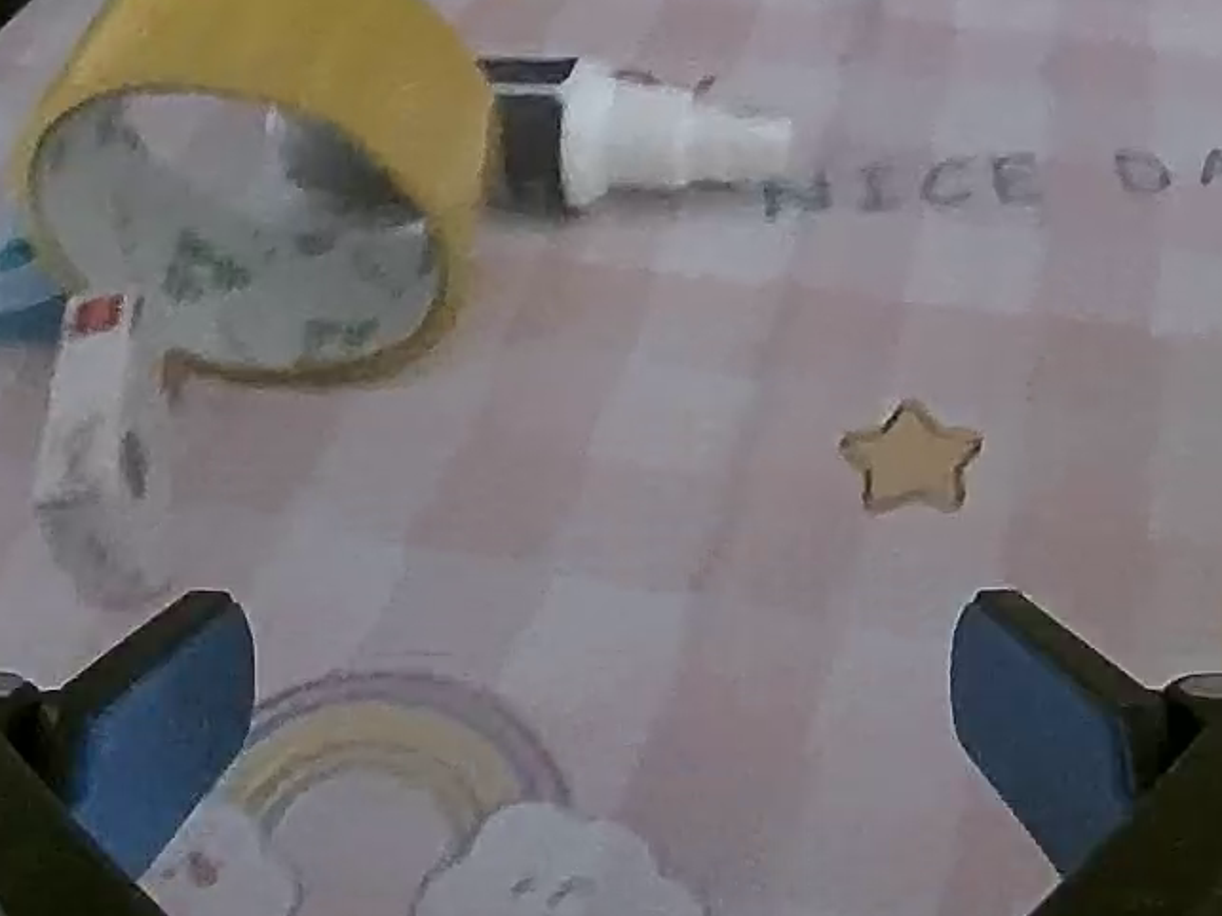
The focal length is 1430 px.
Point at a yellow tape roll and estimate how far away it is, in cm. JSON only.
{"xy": [261, 278], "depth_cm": 30.3}
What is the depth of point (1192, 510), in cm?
23.9
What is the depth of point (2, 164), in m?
0.356
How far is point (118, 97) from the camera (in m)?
0.263
